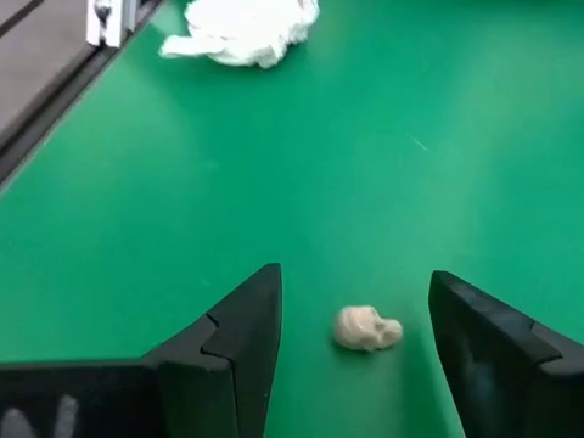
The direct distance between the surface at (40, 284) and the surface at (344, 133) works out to 13 cm.
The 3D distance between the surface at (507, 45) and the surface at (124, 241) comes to 22 cm.
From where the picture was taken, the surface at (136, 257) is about 14 cm away.
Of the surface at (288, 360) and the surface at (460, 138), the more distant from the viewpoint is the surface at (460, 138).
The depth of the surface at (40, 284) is 14 cm.
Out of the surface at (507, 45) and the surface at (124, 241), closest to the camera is the surface at (124, 241).
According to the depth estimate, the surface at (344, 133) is 18 cm from the camera.
